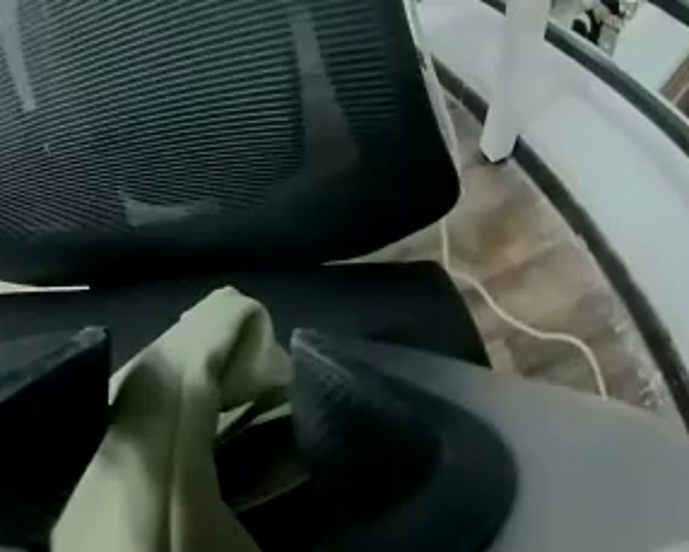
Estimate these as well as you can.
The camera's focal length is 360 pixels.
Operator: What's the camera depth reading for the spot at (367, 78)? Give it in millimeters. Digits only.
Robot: 178
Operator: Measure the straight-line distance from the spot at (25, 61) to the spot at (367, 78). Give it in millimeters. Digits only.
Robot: 206
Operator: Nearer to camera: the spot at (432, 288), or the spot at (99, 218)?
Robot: spot at (99, 218)
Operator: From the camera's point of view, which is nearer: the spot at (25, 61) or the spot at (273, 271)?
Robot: spot at (25, 61)
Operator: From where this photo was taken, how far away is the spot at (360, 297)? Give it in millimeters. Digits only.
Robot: 267
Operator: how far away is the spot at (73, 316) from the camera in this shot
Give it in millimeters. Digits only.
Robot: 260
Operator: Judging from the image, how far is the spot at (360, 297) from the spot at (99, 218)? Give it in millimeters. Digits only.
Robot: 191
